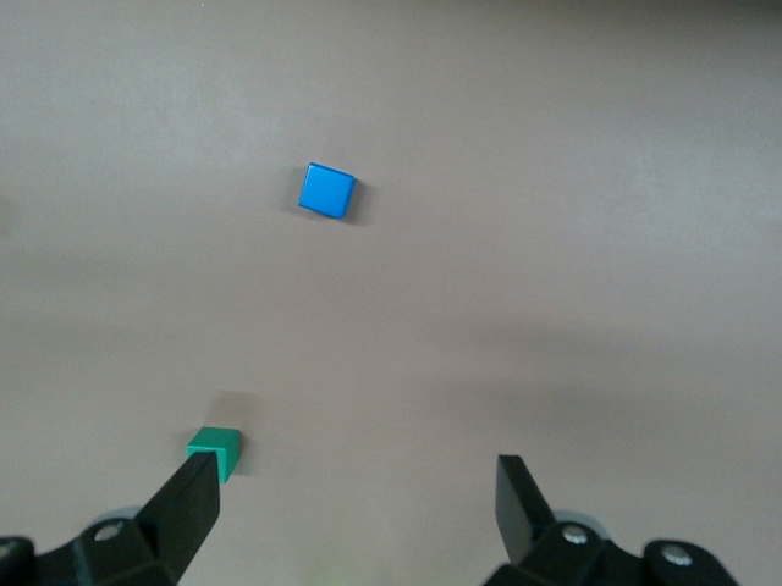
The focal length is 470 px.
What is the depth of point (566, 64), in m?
0.538
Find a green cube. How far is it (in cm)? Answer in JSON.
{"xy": [218, 440], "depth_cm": 59.7}
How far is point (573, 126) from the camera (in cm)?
55.2
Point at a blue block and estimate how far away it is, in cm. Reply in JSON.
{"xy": [326, 189], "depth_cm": 50.1}
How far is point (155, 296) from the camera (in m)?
0.586
